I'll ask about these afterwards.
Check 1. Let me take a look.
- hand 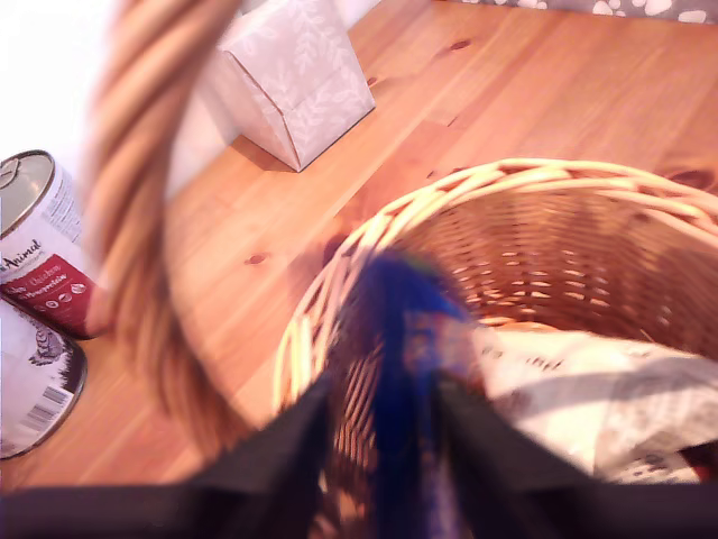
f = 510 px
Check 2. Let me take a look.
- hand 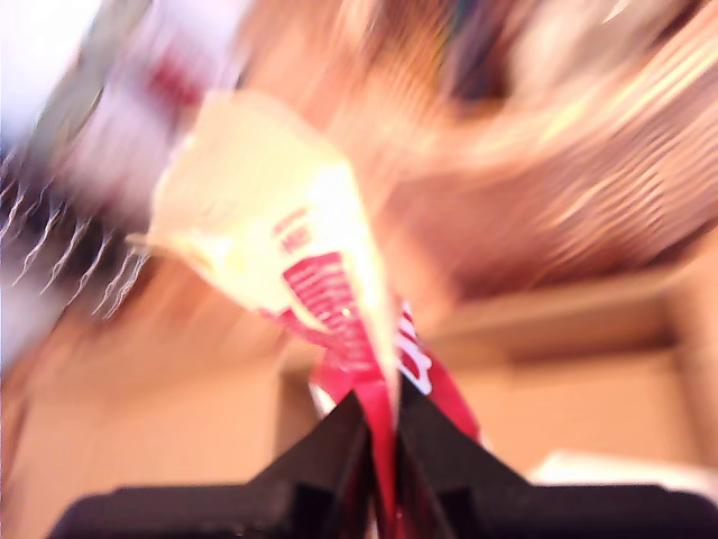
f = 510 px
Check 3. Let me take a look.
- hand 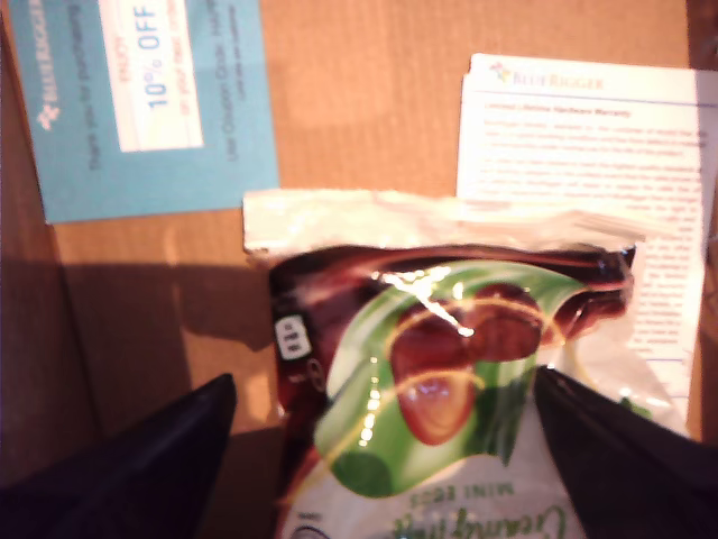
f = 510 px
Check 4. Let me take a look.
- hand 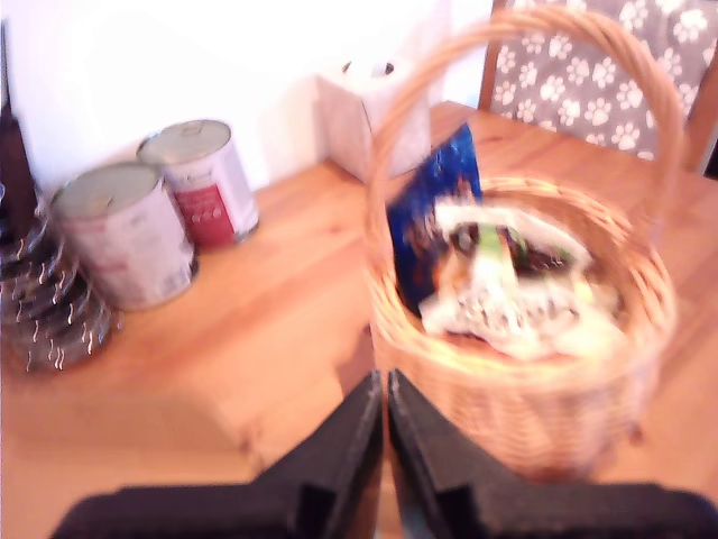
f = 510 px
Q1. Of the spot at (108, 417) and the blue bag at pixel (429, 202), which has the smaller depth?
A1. blue bag at pixel (429, 202)

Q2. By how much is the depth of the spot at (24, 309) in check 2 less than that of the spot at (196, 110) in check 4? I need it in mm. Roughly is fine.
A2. 118

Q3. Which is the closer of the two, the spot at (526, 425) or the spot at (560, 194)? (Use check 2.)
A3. spot at (560, 194)

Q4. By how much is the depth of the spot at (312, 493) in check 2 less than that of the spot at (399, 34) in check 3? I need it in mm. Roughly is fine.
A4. 78

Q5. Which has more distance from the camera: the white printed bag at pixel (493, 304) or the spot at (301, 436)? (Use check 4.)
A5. spot at (301, 436)

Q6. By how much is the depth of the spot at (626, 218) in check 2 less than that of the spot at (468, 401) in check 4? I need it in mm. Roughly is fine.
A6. 60

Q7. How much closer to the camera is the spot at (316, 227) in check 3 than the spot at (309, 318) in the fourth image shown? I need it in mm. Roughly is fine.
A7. 336

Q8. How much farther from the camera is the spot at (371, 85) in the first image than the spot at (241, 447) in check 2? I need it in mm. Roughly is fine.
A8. 208

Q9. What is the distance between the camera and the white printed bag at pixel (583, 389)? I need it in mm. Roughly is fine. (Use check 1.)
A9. 187

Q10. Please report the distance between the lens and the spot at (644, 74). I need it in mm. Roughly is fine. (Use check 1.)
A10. 372

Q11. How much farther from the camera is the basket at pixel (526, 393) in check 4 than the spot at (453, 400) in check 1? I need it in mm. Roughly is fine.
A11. 150

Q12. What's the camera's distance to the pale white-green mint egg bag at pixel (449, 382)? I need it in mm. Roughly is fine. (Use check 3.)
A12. 121

